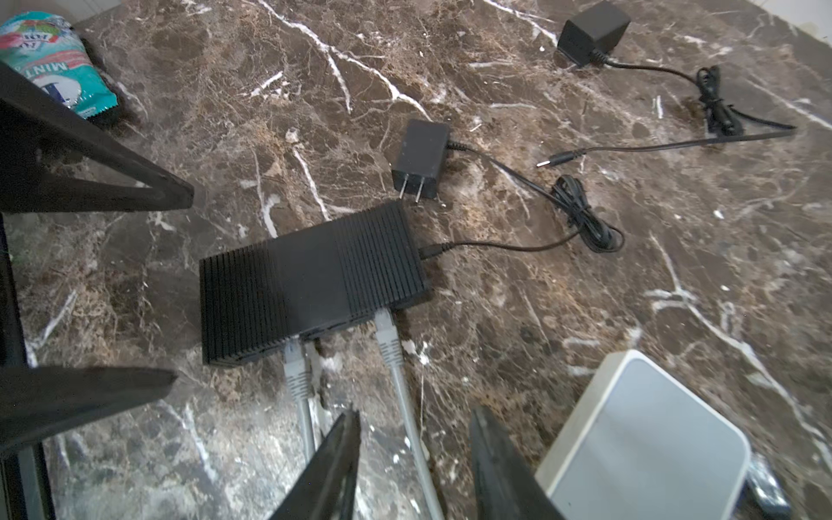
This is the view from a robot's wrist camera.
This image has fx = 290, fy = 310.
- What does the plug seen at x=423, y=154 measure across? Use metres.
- Around 0.034 metres.
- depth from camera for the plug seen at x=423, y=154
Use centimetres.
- Around 21.8 centimetres.
